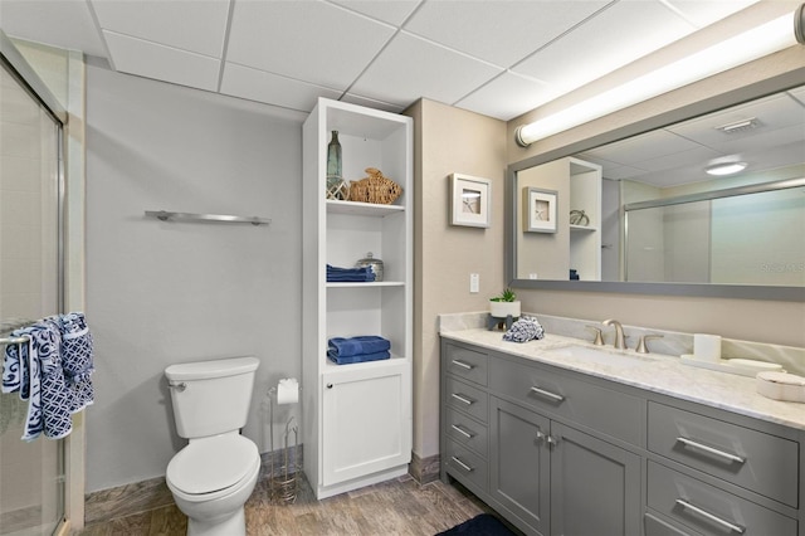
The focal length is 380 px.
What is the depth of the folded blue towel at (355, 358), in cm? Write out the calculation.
Edges: (328, 357), (390, 357)
Real span ≈ 37.1 cm
Apparent span = 390 - 328 = 62 px
Depth = focal length × real span / apparent span = 380 × 37.1 / 62 = 227.4 cm
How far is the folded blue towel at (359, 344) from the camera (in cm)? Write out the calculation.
Edges: (328, 348), (391, 344)
Real span ≈ 37.5 cm
Apparent span = √((391 - 328)² + (348 - 344)²) = 63 px
Depth = focal length × real span / apparent span = 380 × 37.5 / 63 = 226.2 cm
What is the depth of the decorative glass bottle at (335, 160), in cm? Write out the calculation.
Edges: (335, 130), (334, 199)
Real span ≈ 40.3 cm
Apparent span = √((335 - 334)² + (199 - 130)²) = 69 px
Depth = focal length × real span / apparent span = 380 × 40.3 / 69 = 221.9 cm
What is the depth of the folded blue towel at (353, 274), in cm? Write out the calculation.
Edges: (325, 273), (374, 273)
Real span ≈ 28.9 cm
Apparent span = 374 - 325 = 49 px
Depth = focal length × real span / apparent span = 380 × 28.9 / 49 = 224.1 cm
